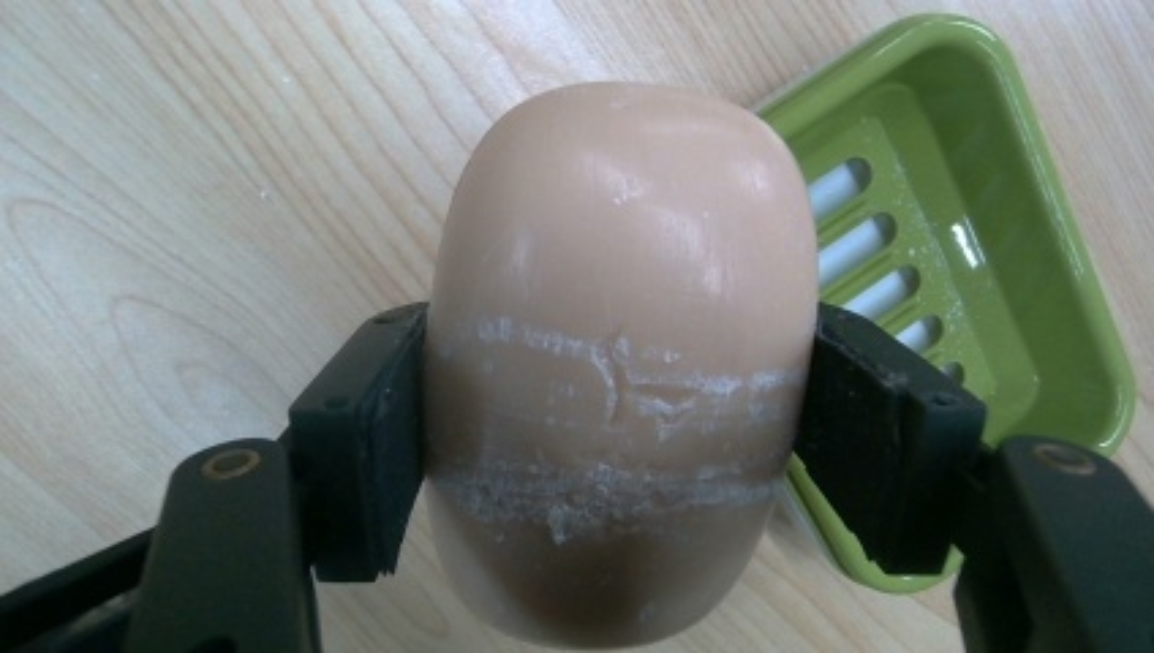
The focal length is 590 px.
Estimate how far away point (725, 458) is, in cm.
7.9
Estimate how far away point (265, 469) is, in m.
0.064
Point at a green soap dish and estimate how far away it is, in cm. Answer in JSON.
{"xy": [956, 262], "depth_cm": 16.9}
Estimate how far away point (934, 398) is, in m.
0.069
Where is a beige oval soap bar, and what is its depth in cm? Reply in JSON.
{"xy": [621, 306], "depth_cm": 7.3}
